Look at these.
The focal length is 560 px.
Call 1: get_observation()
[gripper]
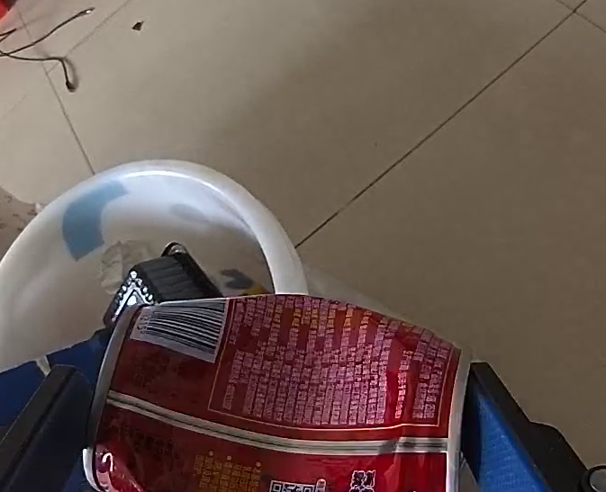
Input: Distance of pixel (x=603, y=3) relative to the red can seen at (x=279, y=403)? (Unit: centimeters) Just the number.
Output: 66.3
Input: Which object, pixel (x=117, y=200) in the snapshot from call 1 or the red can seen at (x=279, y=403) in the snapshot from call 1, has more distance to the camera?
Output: pixel (x=117, y=200) in the snapshot from call 1
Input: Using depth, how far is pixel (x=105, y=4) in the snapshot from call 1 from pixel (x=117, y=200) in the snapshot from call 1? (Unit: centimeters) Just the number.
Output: 75.8
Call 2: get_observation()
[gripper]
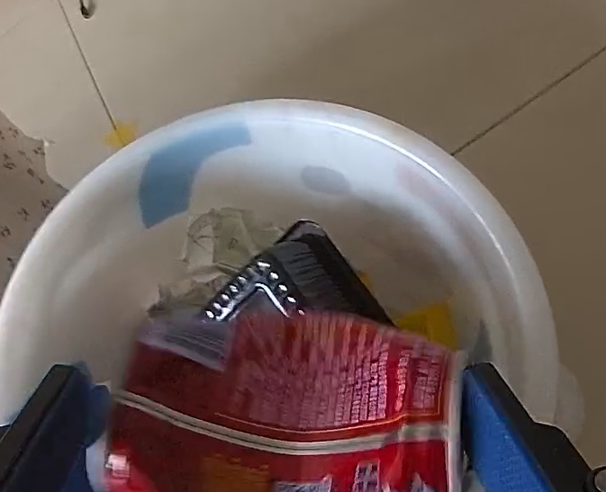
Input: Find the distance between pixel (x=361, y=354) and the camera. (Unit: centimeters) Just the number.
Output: 11.4
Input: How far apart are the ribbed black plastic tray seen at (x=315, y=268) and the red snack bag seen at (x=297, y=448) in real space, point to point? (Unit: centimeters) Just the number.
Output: 9.3
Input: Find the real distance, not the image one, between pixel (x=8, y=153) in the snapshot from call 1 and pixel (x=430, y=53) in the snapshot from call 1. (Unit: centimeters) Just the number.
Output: 66.8
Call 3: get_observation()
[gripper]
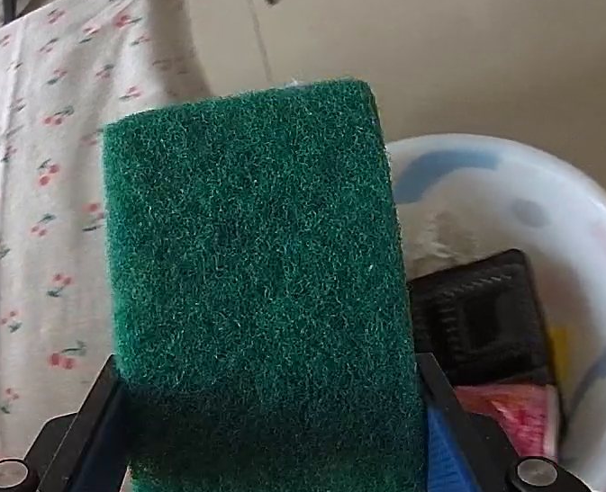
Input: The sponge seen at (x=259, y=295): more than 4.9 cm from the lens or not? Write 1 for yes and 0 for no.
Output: 1
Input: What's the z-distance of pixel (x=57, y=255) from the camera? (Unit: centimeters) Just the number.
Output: 25.8
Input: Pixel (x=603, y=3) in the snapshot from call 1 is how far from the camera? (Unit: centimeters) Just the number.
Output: 55.3
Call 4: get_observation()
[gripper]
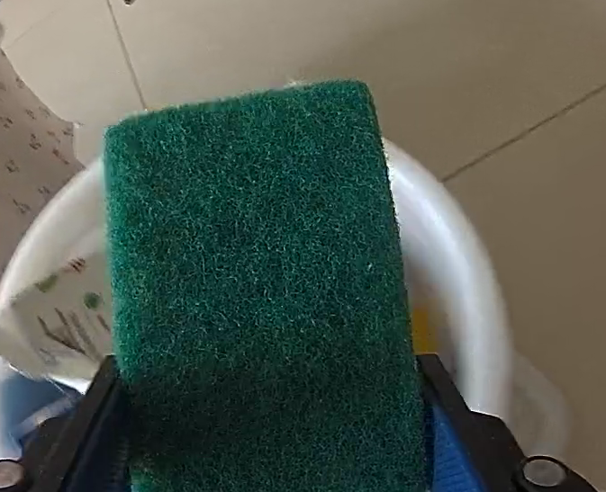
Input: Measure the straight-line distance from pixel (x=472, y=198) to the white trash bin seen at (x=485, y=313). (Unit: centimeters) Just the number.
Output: 34.9
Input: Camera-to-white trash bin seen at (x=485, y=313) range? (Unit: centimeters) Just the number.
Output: 15.5
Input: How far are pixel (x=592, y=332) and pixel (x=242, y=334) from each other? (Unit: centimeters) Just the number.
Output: 40.9
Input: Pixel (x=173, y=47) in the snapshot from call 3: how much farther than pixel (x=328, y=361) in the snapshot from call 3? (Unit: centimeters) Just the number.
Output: 24.0
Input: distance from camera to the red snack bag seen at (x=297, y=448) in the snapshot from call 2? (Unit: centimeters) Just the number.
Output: 10.7
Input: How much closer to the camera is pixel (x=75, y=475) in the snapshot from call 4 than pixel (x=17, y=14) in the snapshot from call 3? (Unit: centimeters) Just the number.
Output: 87.0
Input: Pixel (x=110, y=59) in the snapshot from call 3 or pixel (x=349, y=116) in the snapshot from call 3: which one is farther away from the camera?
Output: pixel (x=110, y=59) in the snapshot from call 3
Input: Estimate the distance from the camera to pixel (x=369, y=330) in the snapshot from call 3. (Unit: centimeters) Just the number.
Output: 9.8
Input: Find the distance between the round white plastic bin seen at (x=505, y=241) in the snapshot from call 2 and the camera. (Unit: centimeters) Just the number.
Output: 15.5
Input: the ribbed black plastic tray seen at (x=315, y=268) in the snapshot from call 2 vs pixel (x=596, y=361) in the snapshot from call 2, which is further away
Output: pixel (x=596, y=361) in the snapshot from call 2
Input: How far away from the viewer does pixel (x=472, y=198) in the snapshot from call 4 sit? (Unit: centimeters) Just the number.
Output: 48.4
